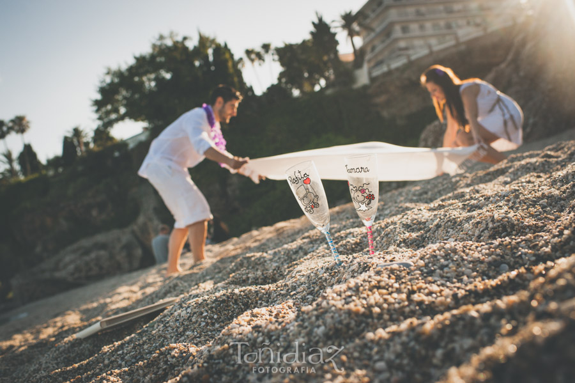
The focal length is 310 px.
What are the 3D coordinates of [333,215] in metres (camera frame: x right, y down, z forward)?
(0.62, 0.32, 4.16)

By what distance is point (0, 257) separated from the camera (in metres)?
17.7

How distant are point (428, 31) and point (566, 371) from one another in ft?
144

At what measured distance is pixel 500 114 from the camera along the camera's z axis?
4.01 metres

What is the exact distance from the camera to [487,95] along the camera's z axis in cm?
406

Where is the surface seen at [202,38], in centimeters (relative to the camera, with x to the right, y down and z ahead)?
(-557, -1005, 2020)

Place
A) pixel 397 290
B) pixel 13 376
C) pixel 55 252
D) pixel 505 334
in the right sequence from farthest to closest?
pixel 55 252, pixel 13 376, pixel 397 290, pixel 505 334

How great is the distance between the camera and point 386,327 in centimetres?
99

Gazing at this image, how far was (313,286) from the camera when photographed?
1584mm

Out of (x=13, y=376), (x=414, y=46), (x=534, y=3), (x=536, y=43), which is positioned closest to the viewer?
(x=13, y=376)

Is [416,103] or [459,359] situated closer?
[459,359]

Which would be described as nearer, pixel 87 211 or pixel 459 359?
pixel 459 359

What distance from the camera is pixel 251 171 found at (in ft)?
10.8

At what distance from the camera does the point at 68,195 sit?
62.1ft

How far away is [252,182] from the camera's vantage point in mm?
16422

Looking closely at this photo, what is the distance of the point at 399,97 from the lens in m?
18.3

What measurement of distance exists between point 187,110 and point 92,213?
27.9ft

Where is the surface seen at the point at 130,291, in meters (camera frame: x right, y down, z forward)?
(-2.43, 1.55, 4.73)

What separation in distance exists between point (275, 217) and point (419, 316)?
503 inches

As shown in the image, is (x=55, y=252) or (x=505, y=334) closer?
(x=505, y=334)

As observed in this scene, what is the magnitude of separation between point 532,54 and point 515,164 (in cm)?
647

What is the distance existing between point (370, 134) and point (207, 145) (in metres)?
16.2

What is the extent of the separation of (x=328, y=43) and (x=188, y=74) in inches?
459
